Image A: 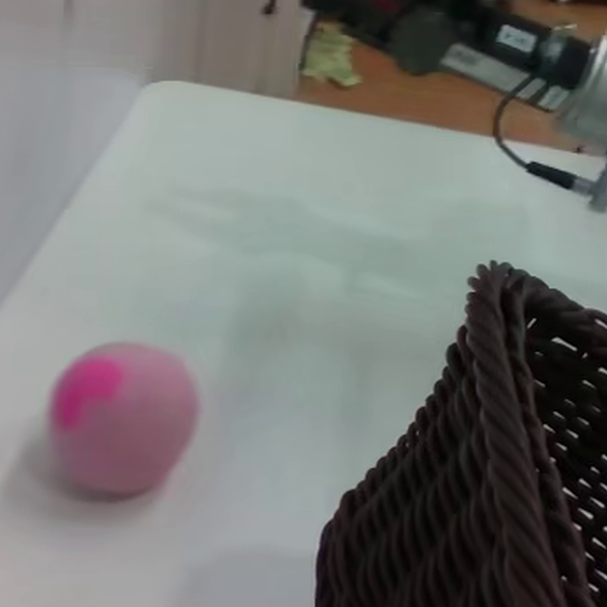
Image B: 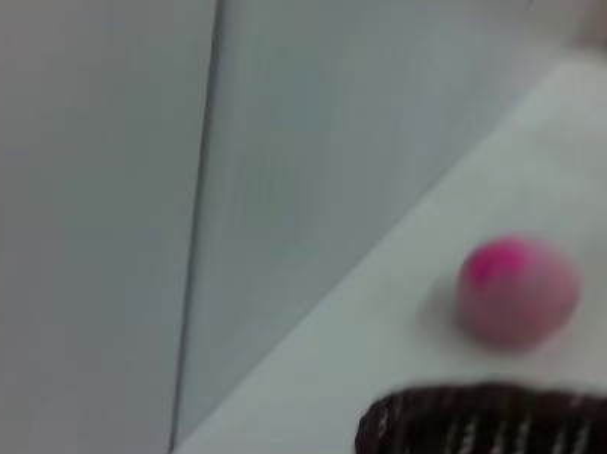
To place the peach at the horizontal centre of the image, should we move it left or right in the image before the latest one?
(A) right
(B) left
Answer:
(A) right
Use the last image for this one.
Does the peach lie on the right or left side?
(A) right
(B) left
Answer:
(A) right
